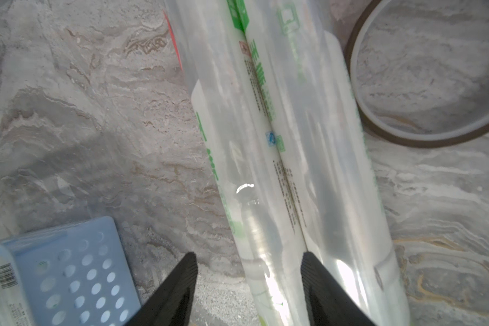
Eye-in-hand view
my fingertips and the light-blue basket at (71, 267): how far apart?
19.3 cm.

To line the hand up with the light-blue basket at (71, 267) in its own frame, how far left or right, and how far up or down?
Left by 17.1 cm; down by 7.5 cm.

